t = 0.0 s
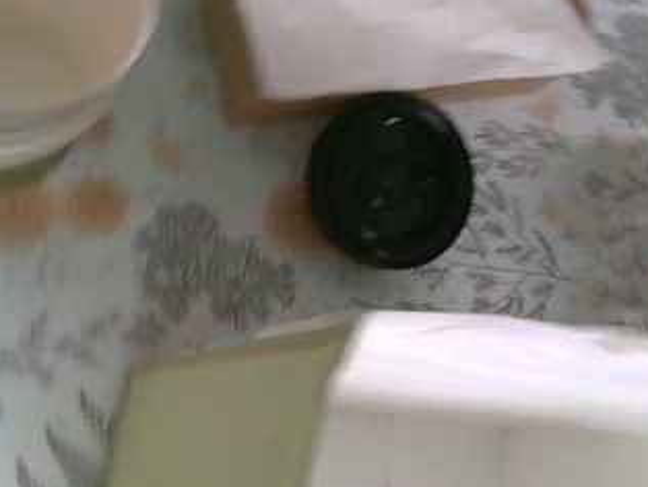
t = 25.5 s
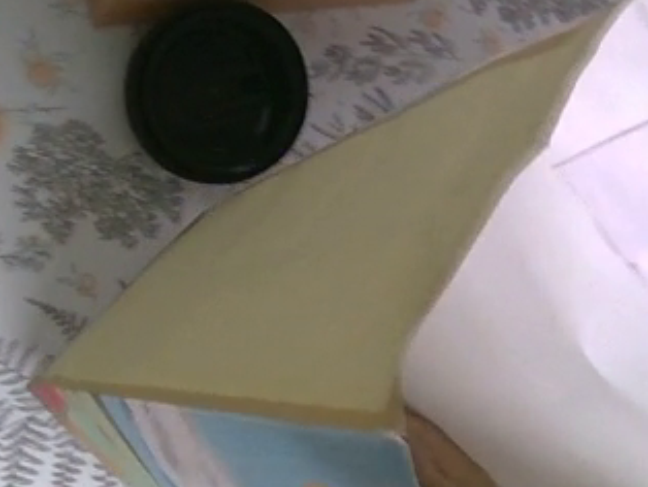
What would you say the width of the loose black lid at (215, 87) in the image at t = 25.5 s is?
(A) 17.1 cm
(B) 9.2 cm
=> B
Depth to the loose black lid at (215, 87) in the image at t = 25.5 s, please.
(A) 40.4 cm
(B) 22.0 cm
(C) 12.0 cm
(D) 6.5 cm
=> A
